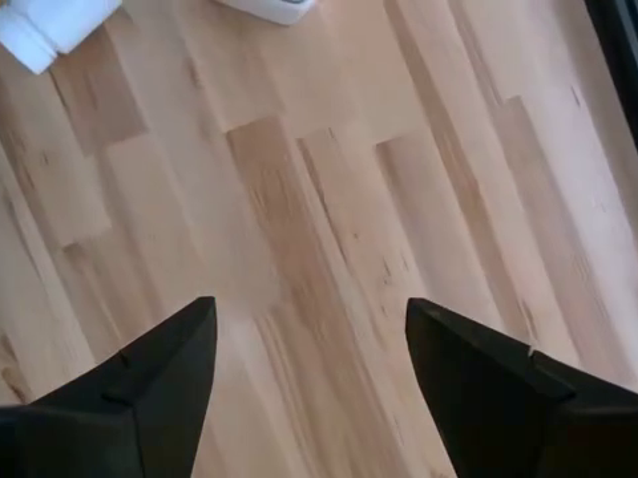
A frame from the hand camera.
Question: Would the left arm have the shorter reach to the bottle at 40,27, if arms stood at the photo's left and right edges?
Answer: yes

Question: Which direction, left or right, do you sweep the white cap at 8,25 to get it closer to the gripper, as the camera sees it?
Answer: right

